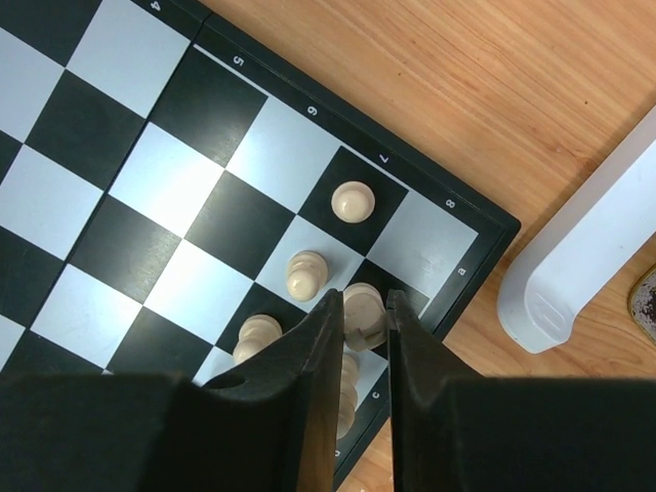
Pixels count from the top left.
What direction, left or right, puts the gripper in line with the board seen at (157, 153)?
left
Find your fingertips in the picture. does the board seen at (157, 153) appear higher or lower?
higher
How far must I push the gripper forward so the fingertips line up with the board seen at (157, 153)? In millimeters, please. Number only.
49
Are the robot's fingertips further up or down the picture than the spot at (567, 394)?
up
